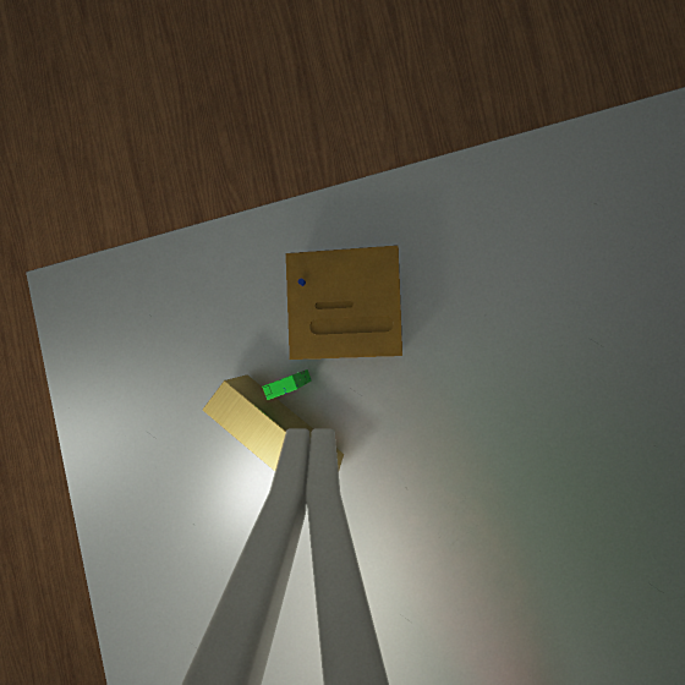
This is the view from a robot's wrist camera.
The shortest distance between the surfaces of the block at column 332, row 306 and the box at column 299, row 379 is 1.7cm.
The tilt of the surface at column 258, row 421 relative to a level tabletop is 0°.
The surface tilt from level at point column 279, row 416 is 90°.
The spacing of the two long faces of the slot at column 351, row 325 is 1.9cm.
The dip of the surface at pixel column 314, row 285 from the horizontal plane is 0°.
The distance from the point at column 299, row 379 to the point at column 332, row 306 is 9.9cm.
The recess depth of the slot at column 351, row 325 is 0.3cm.
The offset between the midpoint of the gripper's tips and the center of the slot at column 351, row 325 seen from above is 5.7cm.
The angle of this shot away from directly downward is 6°.
